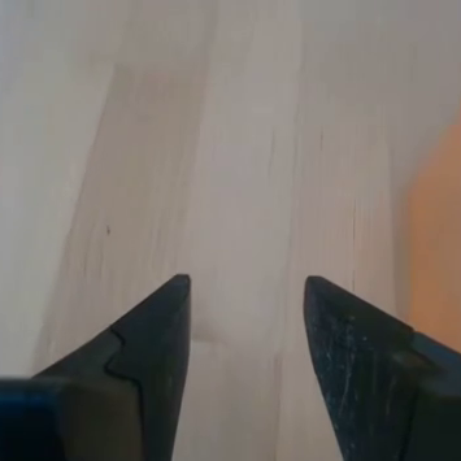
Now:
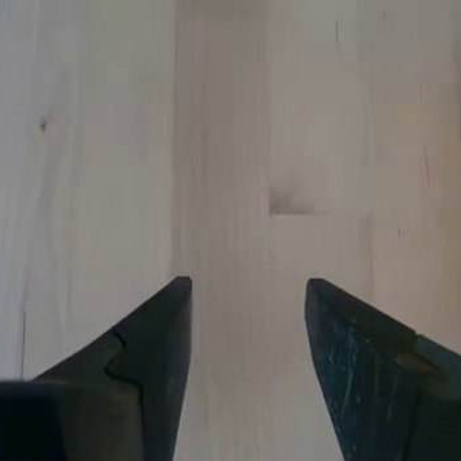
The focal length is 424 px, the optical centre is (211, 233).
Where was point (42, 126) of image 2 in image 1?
out of view
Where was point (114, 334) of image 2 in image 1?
on the gripper
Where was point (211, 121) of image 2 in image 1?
[118, 217]
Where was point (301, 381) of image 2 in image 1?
out of view
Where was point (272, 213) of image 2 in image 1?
hidden
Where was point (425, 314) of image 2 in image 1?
out of view
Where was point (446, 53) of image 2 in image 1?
[383, 189]
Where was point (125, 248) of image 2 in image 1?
out of view
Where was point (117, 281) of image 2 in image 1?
out of view
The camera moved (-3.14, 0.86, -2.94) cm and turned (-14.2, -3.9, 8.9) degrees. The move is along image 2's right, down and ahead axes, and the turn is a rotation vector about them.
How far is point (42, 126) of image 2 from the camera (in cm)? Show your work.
In image 1: out of view, so can't triangulate
Estimated depth ≈ 20.6 cm
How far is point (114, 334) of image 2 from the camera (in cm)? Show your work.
In image 1: it moves with the camera, so can't triangulate
Estimated depth ≈ 7.5 cm
